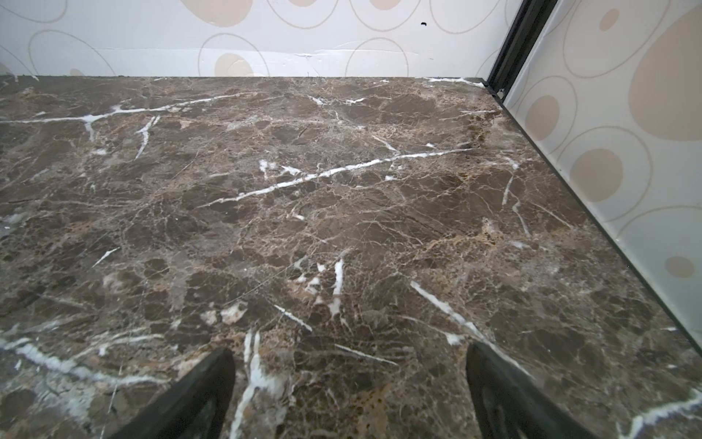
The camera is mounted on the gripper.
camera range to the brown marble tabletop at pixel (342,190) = 22.8 centimetres
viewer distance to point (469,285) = 18.0 centimetres
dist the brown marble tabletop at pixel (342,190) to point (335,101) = 14.7 centimetres
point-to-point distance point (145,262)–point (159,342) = 6.0 centimetres
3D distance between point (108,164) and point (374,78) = 32.5 centimetres
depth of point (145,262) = 17.9 centimetres
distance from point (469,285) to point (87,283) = 26.9 centimetres
